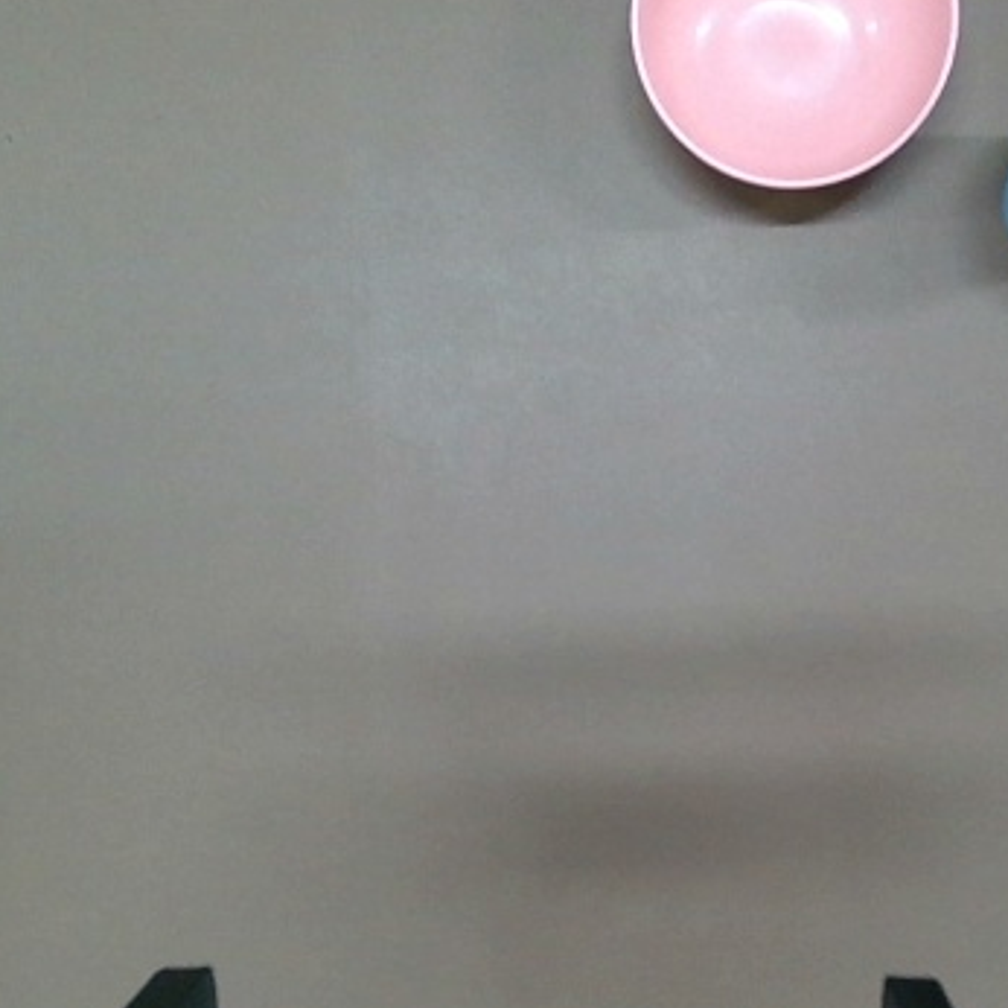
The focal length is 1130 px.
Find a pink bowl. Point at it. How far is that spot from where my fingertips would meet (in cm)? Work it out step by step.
Where the fingertips would meet: at (559, 1000), depth ~ 16.4 cm
Pink bowl: at (790, 4), depth ~ 49.8 cm
Forward = object depth - fingertip depth = 49.8 - 16.4 = 33.4 cm
Right of the fingertips ~ 8.1 cm
Down from the fingertips ~ -32.0 cm
Total distance = sqrt(forward**2 + right**2 + down**2) = sqrt(33.4**2 + 8.1**2 + (-32.0)**2) = 47.0 cm
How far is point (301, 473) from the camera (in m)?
0.541
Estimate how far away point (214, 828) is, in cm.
56.3
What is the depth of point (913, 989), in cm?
13.9
